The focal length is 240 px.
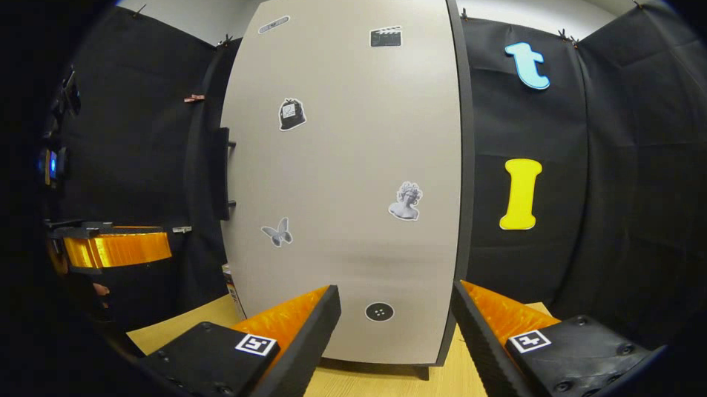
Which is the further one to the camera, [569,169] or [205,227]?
[205,227]

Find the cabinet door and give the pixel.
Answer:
[349,167]

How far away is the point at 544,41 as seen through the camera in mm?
585

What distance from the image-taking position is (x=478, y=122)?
72.4 cm

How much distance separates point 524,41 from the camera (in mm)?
620

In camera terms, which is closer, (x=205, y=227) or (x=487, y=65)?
(x=487, y=65)

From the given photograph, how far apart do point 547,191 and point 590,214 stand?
0.25 metres

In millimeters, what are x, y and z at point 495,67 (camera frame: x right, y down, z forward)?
(544, -589, 674)

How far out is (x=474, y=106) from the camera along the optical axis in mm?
720

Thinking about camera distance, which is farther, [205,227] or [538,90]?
[205,227]

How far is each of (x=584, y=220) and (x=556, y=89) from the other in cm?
64.3

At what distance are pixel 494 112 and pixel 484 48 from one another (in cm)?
34.7

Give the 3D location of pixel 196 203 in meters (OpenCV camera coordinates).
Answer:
(-0.720, 0.041, 0.910)

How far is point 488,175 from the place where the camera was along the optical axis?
737 mm

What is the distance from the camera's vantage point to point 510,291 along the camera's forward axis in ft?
2.48

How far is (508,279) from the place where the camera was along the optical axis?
2.474 feet

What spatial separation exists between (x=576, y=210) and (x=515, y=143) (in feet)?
1.43

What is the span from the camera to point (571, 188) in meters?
0.64
